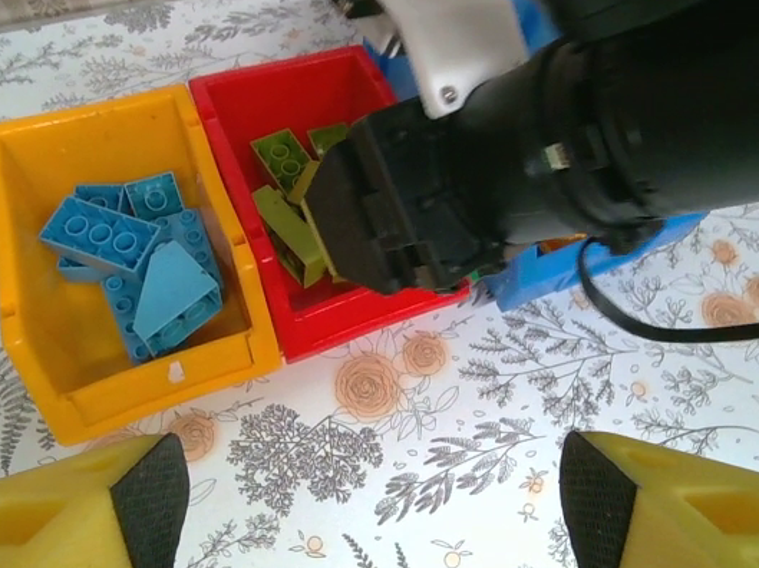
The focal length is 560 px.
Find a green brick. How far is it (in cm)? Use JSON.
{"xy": [294, 243], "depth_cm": 34.5}
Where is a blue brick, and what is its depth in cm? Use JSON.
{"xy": [154, 197], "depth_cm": 36.4}
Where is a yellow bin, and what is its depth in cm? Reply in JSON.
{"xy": [59, 332], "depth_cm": 30.4}
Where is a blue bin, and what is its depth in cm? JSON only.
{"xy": [537, 274], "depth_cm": 32.4}
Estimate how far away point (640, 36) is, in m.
0.126
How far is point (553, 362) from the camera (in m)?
0.358
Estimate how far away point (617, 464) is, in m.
0.075
